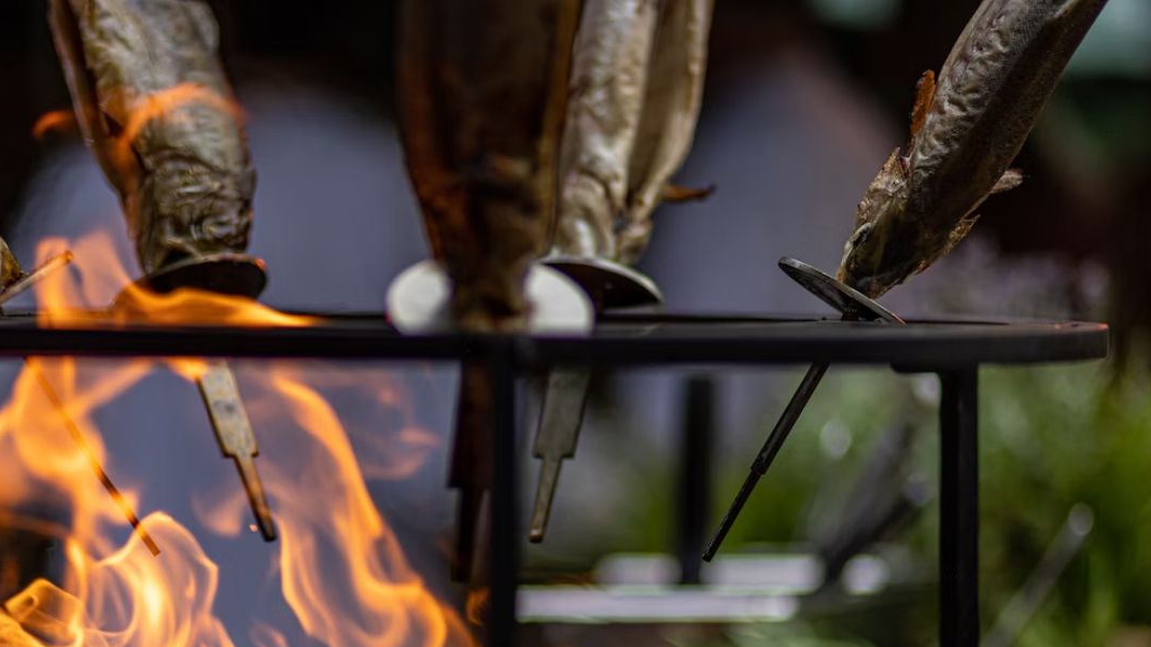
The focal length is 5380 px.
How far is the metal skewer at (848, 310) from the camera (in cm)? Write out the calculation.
Endpoints: (898, 315), (701, 559)
Real size ≈ 9.8 cm
Size in pixels = √((898 - 701)² + (559 - 315)²) = 314 px
Depth = focal length × real size / size in pixels = 5380 × 9.8 / 314 = 167.9 cm
